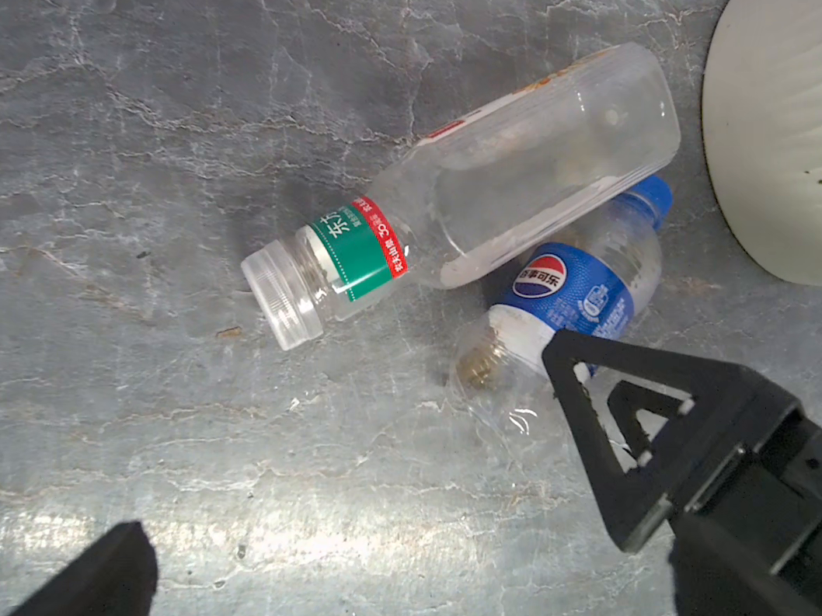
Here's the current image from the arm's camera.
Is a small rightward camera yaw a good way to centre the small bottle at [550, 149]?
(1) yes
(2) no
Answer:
(1) yes
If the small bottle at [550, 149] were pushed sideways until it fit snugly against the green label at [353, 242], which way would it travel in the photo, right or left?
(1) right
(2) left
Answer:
(2) left
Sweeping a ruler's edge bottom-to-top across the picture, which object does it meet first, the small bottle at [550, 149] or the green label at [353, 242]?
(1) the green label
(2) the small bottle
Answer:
(1) the green label
